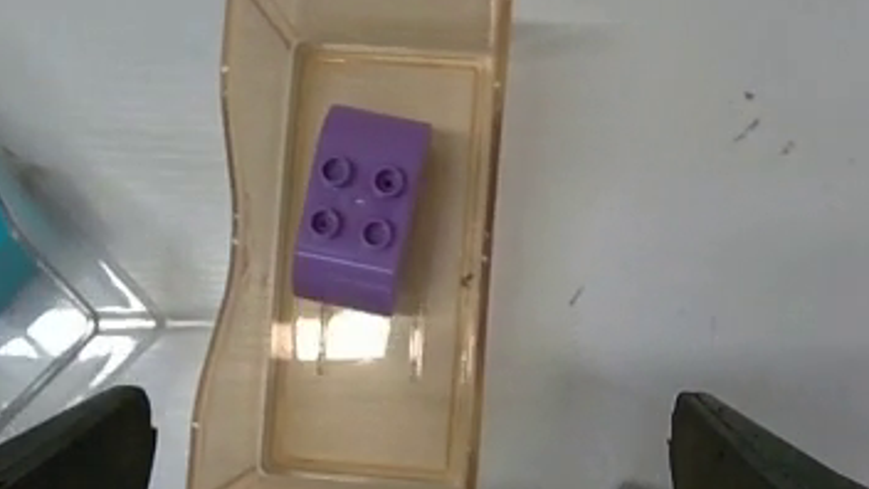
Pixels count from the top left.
the depth at the purple brick located at (364, 186)? Use cm. Just the number.

29.1

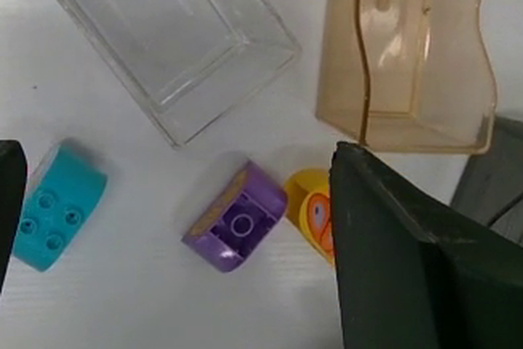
the depth at the purple brick located at (227, 234)? Use cm. Just the number.

36.8

